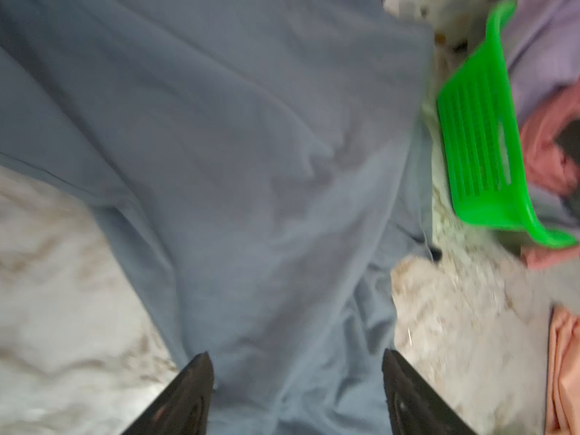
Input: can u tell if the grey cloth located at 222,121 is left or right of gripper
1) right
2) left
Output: 2
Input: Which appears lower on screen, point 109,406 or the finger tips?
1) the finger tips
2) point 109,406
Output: 2
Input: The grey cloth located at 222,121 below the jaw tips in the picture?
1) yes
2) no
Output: 2
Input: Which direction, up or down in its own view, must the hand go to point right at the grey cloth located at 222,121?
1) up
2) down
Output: 1
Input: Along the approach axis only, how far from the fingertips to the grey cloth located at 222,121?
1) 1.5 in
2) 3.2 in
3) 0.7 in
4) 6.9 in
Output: 4
